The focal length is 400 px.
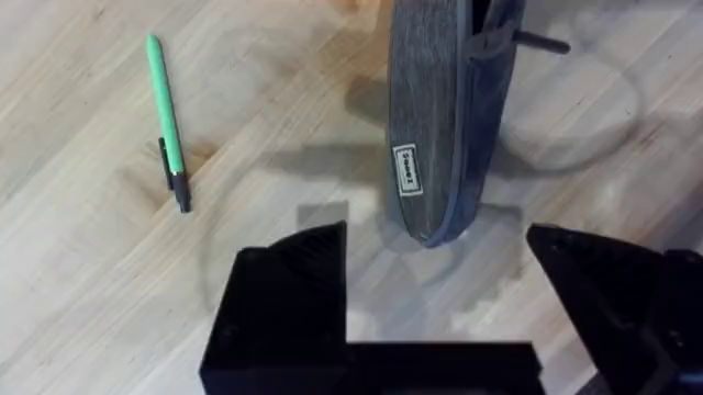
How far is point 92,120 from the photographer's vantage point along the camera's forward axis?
328 mm

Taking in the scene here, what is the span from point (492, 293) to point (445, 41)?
0.21 metres

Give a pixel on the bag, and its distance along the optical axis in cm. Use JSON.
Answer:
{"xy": [433, 110], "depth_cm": 25.0}

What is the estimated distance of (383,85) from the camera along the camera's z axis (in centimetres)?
33.1

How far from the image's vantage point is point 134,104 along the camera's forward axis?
328 millimetres

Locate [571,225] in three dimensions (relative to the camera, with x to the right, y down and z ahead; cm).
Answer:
(18.8, 2.0, 33.7)

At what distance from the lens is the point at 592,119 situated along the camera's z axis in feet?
1.10

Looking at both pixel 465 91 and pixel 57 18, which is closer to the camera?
pixel 465 91

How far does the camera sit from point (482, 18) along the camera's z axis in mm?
242

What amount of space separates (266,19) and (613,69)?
292 mm

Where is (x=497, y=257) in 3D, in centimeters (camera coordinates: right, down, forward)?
(12.5, 4.7, 33.6)

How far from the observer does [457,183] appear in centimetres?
24.9

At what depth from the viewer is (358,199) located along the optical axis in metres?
0.33

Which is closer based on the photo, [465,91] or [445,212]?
[465,91]

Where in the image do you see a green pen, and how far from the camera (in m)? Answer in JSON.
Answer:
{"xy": [165, 121], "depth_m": 0.321}

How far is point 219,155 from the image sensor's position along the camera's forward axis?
0.33 metres

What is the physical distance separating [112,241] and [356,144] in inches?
8.53

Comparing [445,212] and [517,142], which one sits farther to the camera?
[517,142]

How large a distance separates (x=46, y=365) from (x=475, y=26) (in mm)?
415
